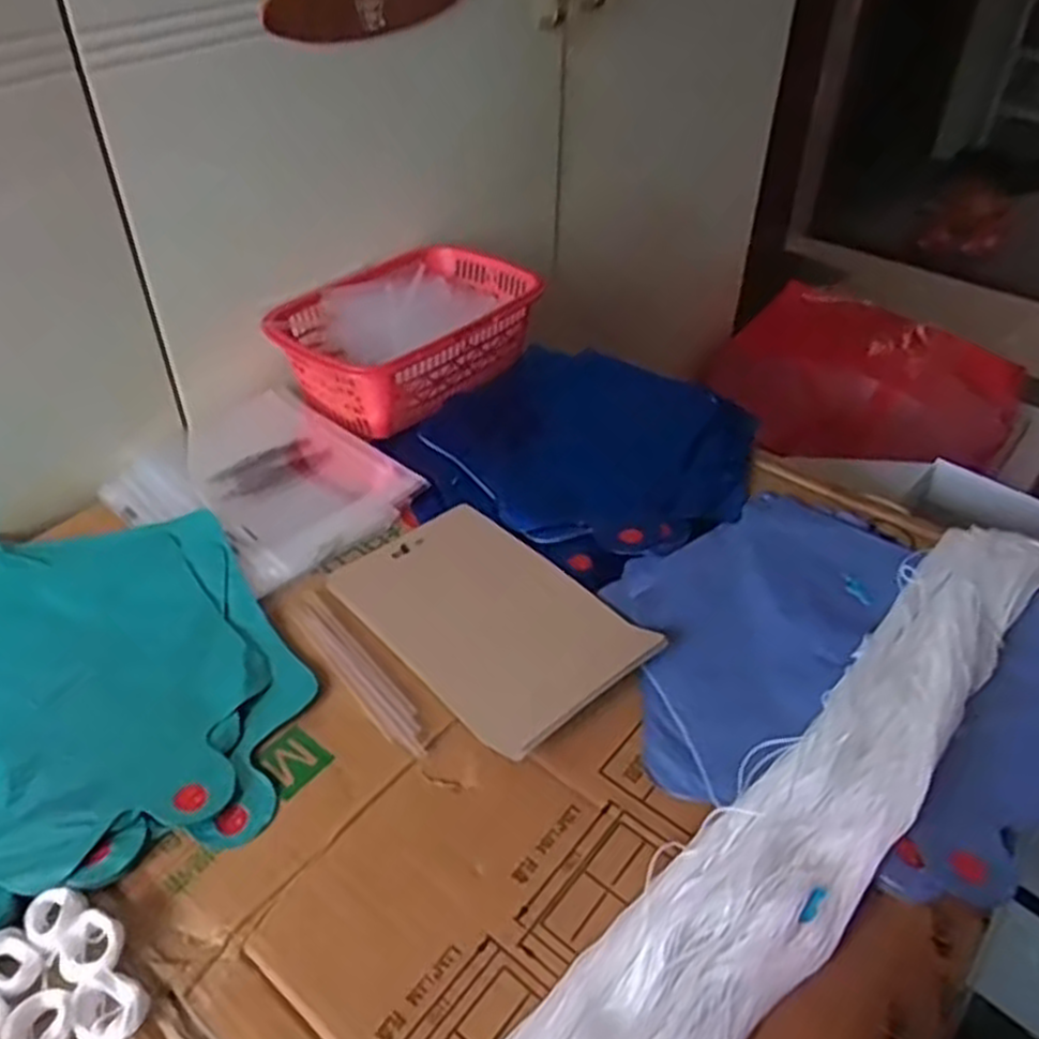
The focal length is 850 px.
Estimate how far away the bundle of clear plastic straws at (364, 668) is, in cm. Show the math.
Endpoints: (297, 601), (426, 751)
True size ≈ 11.2 cm
Size in the image = √((426 − 297)² + (751 − 601)²) = 198 px
Distance from the camera = focal length × true size ÷ size in the image = 850 × 11.2 ÷ 198 = 48.1 cm
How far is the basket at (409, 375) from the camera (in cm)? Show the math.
Endpoints: (302, 397), (540, 278)
True size ≈ 22.3 cm
Size in the image = √((540 − 302)² + (397 − 278)²) = 266 px
Distance from the camera = focal length × true size ÷ size in the image = 850 × 22.3 ÷ 266 = 71.3 cm
